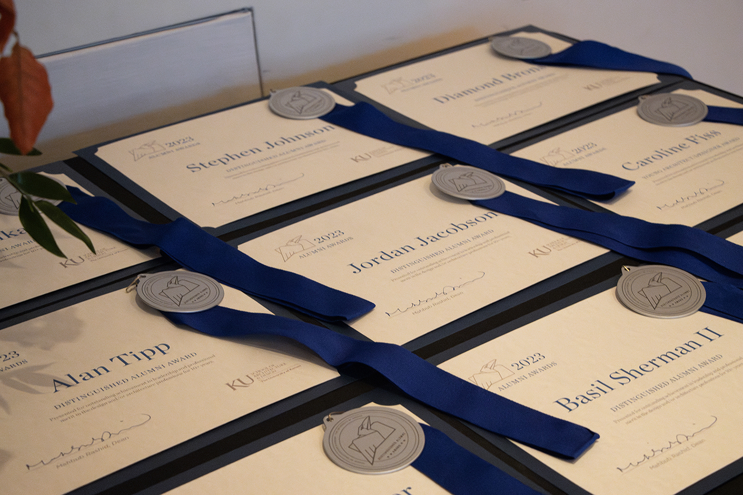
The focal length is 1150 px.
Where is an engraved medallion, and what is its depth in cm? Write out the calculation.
Location: (372, 440)
Edges: (322, 438), (423, 442)
Size in pixels = √((423 - 322)² + (442 - 438)²) = 101 px
Physical size ≈ 7.5 cm
Distance = focal length × physical size / size in pixels = 1150 × 7.5 / 101 = 85.4 cm
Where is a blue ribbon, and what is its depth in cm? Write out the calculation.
Location: (406, 377)
Edges: (162, 312), (590, 442)
Size in pixels = √((590 - 162)² + (442 - 312)²) = 447 px
Physical size ≈ 35.0 cm
Distance = focal length × physical size / size in pixels = 1150 × 35.0 / 447 = 90.0 cm
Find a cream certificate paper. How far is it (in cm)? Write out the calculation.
Location: (420, 256)
Edges: (239, 247), (602, 253)
Size in pixels = √((602 - 239)² + (253 - 247)²) = 363 px
Physical size ≈ 33.4 cm
Distance = focal length × physical size / size in pixels = 1150 × 33.4 / 363 = 105.8 cm
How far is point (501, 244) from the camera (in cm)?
106.9
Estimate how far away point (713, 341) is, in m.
0.951
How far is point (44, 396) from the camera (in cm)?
89.3
